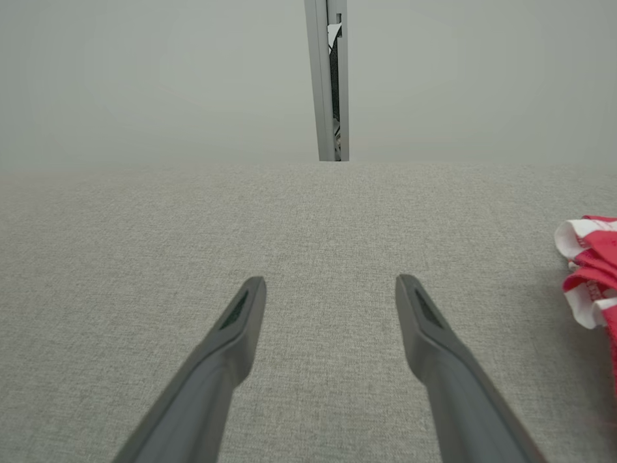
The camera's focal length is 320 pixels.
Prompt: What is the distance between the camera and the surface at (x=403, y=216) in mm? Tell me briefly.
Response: It's 274 millimeters away.

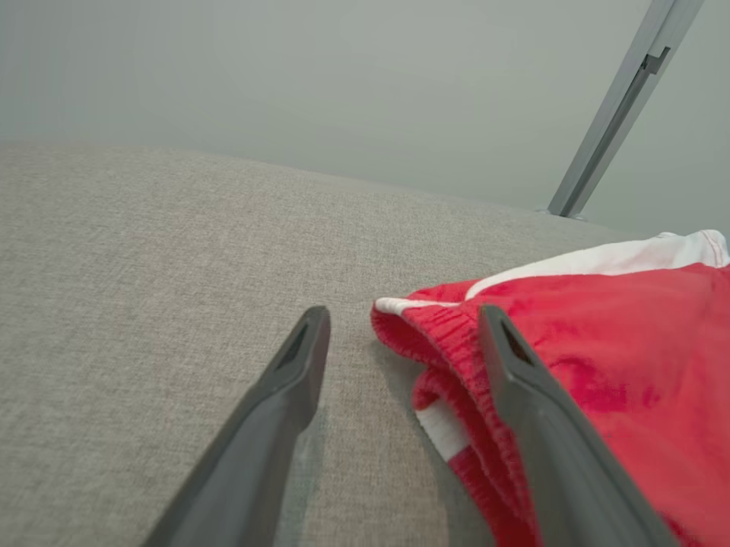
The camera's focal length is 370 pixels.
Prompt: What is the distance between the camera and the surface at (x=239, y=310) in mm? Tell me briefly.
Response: It's 175 millimeters away.

